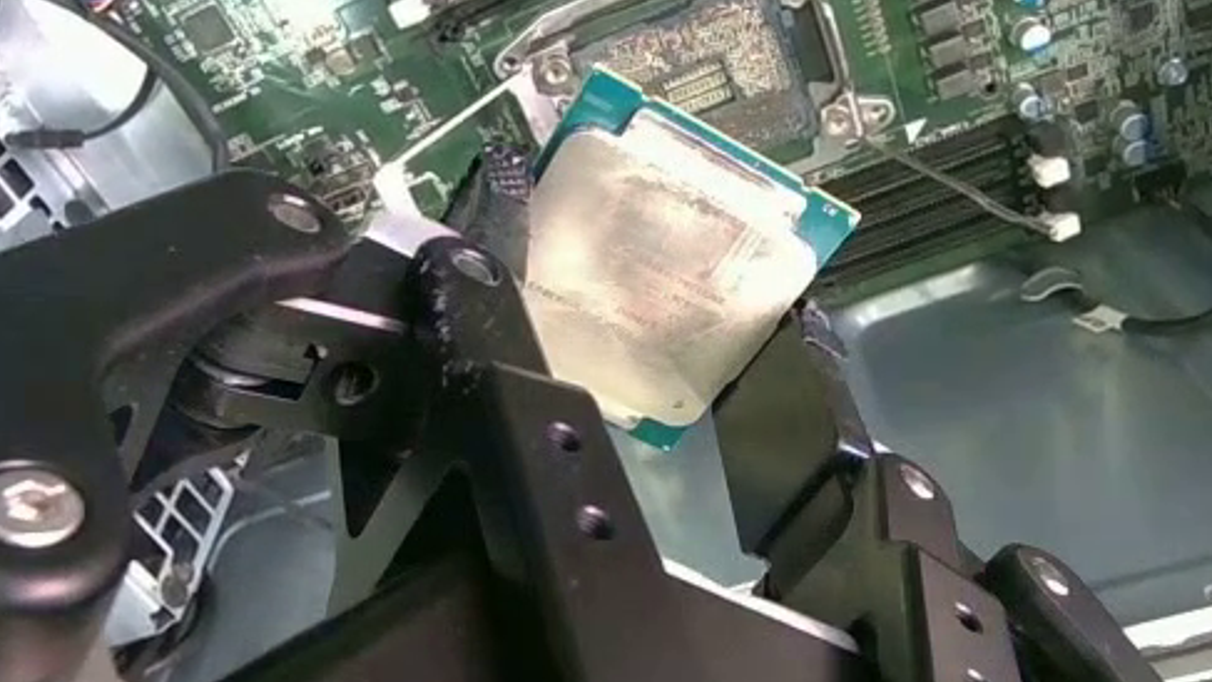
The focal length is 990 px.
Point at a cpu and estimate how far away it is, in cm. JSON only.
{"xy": [663, 267], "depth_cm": 14.4}
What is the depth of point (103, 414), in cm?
6.9
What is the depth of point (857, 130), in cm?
29.1
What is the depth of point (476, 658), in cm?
7.0
